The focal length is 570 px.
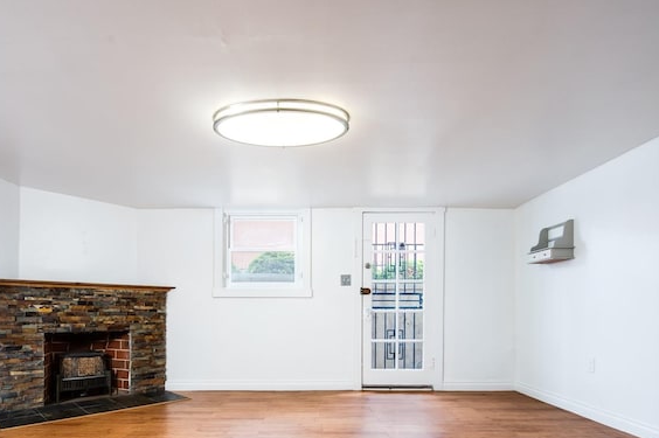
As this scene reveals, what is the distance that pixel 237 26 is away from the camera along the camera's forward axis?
6.70 feet

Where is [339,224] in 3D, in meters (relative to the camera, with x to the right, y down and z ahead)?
(0.12, 0.07, 6.62)

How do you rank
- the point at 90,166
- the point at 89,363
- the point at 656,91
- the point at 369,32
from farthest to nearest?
1. the point at 89,363
2. the point at 90,166
3. the point at 656,91
4. the point at 369,32

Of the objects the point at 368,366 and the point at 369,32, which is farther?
the point at 368,366

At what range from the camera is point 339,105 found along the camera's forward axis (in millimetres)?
2930

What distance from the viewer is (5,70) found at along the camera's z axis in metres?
2.44

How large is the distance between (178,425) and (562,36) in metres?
4.03

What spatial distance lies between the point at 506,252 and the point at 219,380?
3597mm

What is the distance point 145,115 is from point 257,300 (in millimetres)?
3736

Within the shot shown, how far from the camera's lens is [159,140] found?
12.0 feet

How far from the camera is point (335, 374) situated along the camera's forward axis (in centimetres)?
644

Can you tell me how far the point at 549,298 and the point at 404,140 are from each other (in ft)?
9.37

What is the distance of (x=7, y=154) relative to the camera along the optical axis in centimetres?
407

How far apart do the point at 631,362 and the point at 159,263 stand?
486 cm

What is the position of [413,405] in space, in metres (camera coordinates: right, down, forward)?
(0.81, 1.81, 5.48)

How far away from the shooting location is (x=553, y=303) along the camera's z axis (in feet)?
18.0

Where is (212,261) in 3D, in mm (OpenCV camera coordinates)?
(-1362, 488, 6577)

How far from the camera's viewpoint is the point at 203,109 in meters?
2.99

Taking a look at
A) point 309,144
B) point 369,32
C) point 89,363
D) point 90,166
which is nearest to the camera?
point 369,32

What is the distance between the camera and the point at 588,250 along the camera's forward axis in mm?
4804

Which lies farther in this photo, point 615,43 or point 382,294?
point 382,294

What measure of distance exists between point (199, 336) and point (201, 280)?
64 centimetres

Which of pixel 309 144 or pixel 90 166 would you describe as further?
pixel 90 166
